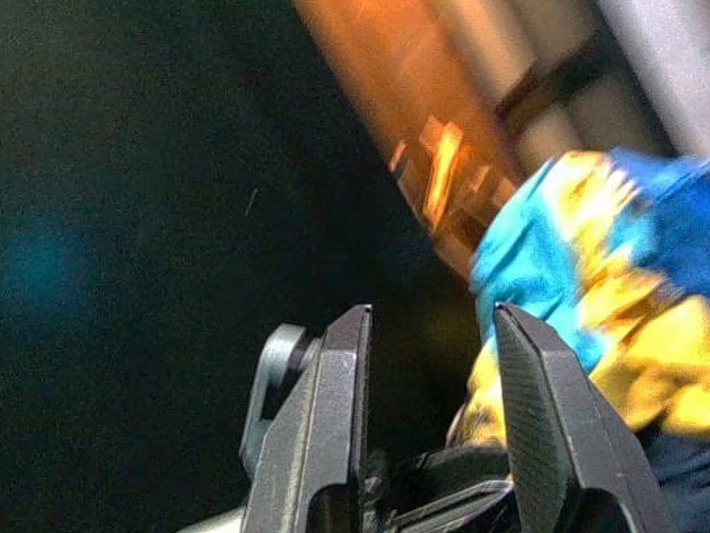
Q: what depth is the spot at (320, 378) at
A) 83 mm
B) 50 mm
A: A)
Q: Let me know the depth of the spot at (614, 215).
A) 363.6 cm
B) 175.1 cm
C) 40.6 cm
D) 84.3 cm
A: C)
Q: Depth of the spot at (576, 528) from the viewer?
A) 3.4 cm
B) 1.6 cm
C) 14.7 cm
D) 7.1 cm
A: D)
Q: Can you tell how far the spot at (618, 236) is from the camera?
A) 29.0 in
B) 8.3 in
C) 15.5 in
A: C)
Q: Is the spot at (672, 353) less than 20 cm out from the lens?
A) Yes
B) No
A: B)
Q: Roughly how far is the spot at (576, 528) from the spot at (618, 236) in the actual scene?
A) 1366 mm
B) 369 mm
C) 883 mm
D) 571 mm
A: B)
